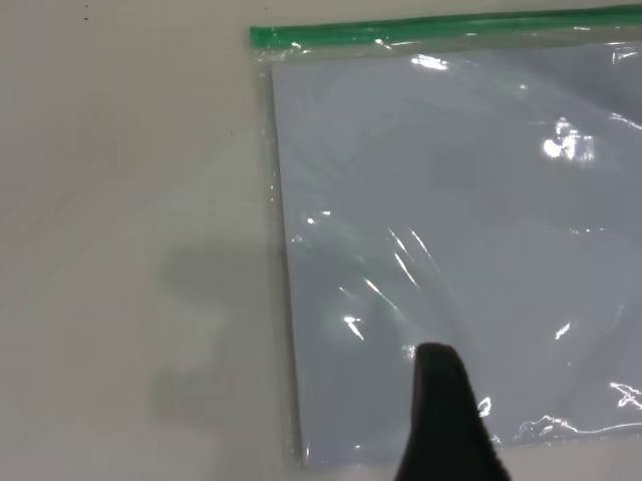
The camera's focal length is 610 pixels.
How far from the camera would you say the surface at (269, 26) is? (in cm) 34.2 cm
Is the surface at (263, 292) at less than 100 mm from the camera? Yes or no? no
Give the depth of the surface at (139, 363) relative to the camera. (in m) 0.322 m
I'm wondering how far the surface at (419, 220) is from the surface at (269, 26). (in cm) 13.6 cm
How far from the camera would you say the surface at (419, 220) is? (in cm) 33.9 cm
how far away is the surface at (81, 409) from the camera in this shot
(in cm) 31.8 cm
